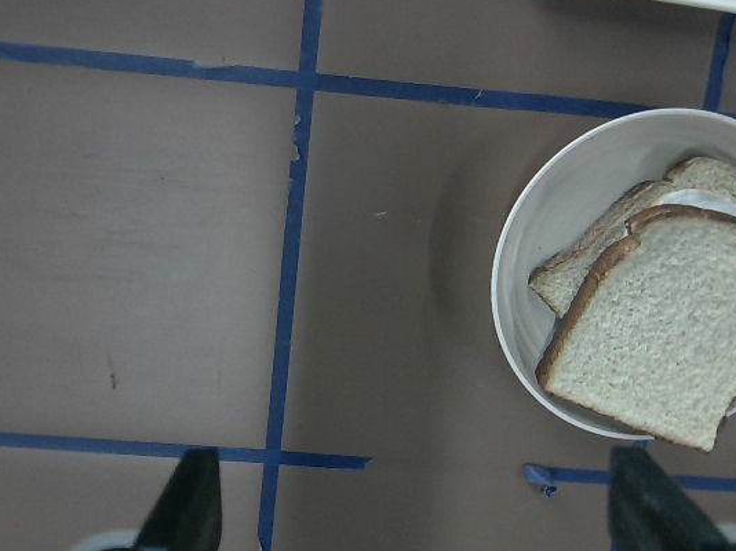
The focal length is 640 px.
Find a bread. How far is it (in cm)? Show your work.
Location: (666, 329)
Opposite edges: (619, 420), (729, 216)
Size in pixels = √((729 − 619)² + (420 − 216)²) = 232 px
Real size ≈ 13.5 cm
Depth = focal length × real size / size in pixels = 640 × 13.5 / 232 = 37.2 cm
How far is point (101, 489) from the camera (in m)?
0.412
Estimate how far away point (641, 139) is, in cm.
37.0
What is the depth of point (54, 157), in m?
0.369
